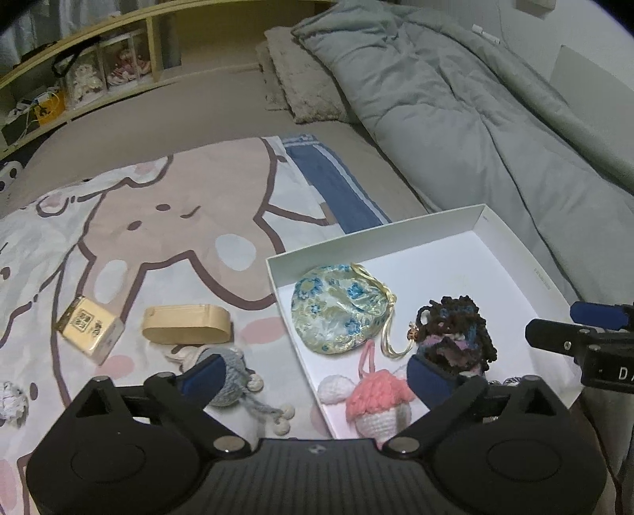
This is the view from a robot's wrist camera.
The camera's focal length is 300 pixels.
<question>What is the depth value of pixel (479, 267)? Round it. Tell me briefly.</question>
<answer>Close to 0.35 meters.</answer>
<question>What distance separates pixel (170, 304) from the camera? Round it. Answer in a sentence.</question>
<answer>It's about 0.29 meters away.</answer>
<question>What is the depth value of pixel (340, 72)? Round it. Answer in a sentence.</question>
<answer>It's 0.50 meters away.</answer>
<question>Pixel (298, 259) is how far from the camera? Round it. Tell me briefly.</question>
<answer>0.29 meters, roughly.</answer>
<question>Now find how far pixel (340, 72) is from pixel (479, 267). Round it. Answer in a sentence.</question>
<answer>They're about 0.49 meters apart.</answer>
